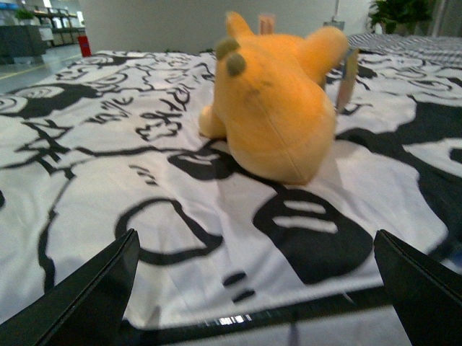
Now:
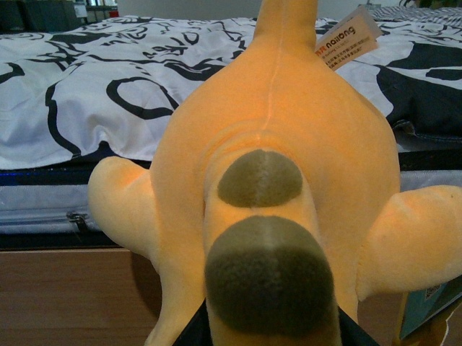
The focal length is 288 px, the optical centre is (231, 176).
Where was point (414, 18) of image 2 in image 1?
[390, 49]
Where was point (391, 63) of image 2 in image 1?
[400, 130]
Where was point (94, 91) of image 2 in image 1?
[99, 239]
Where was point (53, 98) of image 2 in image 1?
[48, 254]
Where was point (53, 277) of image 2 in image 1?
out of view
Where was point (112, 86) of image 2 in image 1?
[120, 228]
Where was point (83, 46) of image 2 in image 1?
[64, 116]
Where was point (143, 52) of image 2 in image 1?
[136, 130]
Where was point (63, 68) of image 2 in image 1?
[50, 170]
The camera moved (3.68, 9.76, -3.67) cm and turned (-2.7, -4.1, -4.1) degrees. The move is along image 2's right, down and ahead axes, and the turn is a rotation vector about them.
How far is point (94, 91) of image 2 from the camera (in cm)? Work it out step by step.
In image 1: (99, 239)
Lens distortion: small
With the camera's turn undone = (99, 239) rotated by (2.7, 4.1, 4.1) degrees = (121, 215)
Shift in y = 215 - 91 = 124 px
Pixels from centre = 215 - 176 = 39 px
Depth = (focal length · move down - pixels from centre · move ahead) / shift = (288 · 9.76 - 39 · (-3.67)) / 124 = (2810.88 - (-143.13)) / 124 = 2954.01 / 124 = 23.8 cm
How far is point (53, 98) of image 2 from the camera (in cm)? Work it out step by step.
In image 1: (48, 254)
Lens distortion: small
With the camera's turn undone = (48, 254) rotated by (2.7, 4.1, 4.1) degrees = (73, 225)
Shift in y = 225 - 98 = 127 px
Pixels from centre = 225 - 176 = 49 px
Depth = (focal length · move down - pixels from centre · move ahead) / shift = (288 · 9.76 - 49 · (-3.67)) / 127 = (2810.88 - (-179.83)) / 127 = 2990.71 / 127 = 23.5 cm
